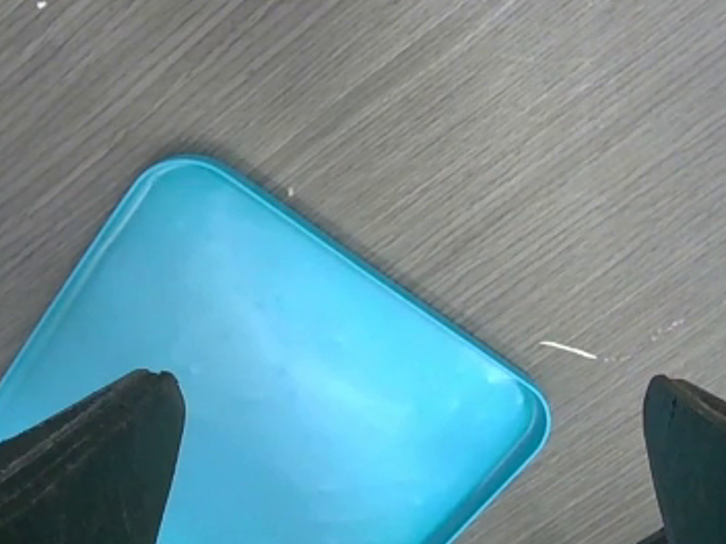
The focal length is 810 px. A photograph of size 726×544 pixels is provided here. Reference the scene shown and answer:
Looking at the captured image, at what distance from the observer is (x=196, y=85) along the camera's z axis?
284 millimetres

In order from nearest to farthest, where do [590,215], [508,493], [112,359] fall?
[590,215], [112,359], [508,493]

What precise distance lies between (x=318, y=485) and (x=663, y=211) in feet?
0.582

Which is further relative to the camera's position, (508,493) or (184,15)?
(508,493)

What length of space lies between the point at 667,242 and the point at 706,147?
0.038m

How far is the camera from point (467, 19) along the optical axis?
0.904ft

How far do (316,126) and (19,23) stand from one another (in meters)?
0.103

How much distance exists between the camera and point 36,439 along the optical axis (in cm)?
10.8

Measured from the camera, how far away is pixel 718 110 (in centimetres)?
28.4

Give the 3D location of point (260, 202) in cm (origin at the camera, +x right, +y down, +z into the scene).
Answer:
(-3.6, -2.5, 29.4)

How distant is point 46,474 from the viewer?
99mm

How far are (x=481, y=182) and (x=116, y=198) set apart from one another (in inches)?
5.18

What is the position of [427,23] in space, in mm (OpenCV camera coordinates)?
(22, -84, 276)

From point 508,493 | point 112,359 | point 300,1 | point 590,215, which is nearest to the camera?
point 300,1

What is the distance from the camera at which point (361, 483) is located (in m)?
0.338

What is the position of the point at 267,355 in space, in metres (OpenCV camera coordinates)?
(-0.037, 0.033, 0.319)

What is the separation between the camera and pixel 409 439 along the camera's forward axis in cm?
33.1

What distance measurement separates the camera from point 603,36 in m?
0.277

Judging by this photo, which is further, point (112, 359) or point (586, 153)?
point (112, 359)

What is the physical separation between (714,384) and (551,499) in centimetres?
8.4

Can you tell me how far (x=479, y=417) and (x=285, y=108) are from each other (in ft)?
0.472

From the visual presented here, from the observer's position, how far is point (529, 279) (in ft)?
1.008

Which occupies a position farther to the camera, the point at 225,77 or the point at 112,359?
the point at 112,359
